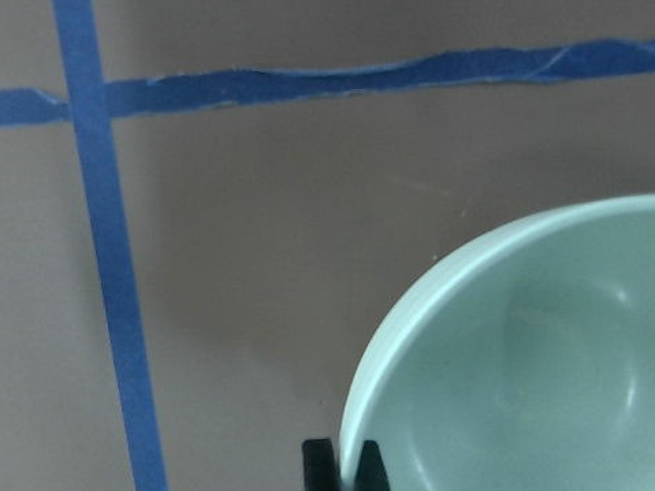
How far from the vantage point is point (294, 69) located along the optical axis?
0.575 feet

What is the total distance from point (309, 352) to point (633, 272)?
9.2 cm

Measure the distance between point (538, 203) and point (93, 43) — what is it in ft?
0.442

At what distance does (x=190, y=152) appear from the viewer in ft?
0.576

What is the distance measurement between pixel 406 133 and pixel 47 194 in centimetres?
10.3

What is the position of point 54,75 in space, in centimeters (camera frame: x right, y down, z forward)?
(-7.3, -4.5, 16.6)

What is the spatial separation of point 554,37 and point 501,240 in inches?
2.73

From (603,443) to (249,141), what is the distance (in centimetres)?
13.9

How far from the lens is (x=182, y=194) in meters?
0.177

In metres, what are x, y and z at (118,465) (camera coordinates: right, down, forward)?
(-0.064, 0.068, 0.191)

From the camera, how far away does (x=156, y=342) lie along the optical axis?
0.605 feet

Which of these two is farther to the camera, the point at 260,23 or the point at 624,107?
the point at 624,107

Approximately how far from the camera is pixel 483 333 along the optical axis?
183 millimetres

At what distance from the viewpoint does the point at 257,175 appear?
18.0 centimetres

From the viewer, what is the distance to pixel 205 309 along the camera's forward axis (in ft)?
0.607

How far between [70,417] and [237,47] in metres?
0.119

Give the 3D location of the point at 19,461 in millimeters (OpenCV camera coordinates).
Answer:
(-93, 65, 186)

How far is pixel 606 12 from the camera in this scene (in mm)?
186

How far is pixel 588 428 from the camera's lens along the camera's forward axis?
0.640ft
